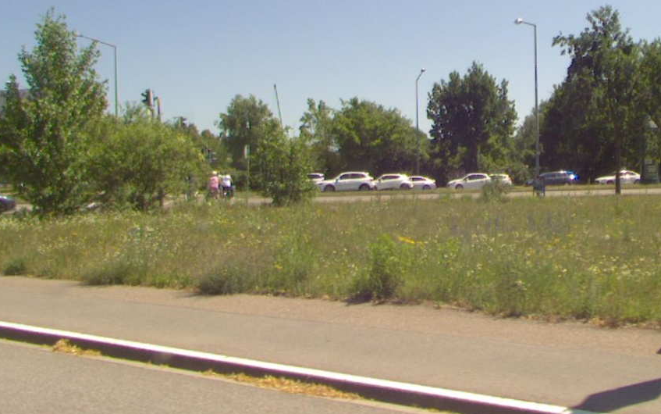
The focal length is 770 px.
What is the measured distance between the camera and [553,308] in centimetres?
714

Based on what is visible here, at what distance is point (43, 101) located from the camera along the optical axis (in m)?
24.6

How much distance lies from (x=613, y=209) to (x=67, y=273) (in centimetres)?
2069

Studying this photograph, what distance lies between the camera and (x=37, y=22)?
24585 millimetres

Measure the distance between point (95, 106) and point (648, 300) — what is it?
20940 mm

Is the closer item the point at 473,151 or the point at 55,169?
the point at 55,169

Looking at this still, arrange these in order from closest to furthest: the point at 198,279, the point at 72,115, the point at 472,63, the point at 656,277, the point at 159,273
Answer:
1. the point at 656,277
2. the point at 198,279
3. the point at 159,273
4. the point at 72,115
5. the point at 472,63

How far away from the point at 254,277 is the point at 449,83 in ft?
209

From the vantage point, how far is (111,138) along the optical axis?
25140mm

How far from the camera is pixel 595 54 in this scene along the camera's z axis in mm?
41456

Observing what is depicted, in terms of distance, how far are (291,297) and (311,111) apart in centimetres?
6271

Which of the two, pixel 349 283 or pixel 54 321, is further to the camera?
pixel 349 283

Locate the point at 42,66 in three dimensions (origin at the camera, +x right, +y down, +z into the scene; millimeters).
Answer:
(-8437, -4065, 24136)

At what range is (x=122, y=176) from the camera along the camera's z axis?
26040mm

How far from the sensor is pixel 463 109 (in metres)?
66.0

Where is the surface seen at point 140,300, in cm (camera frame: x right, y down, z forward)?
(-221, 105, 958)

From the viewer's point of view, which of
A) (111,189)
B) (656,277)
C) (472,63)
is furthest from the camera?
(472,63)

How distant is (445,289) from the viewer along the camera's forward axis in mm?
8167

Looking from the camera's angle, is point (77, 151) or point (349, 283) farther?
point (77, 151)

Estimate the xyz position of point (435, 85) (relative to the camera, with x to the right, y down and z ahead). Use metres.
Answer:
(9.58, -10.57, 68.53)

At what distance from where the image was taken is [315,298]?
890 centimetres

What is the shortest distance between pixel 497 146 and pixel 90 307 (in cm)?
6956

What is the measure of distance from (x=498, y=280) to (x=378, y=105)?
211 ft
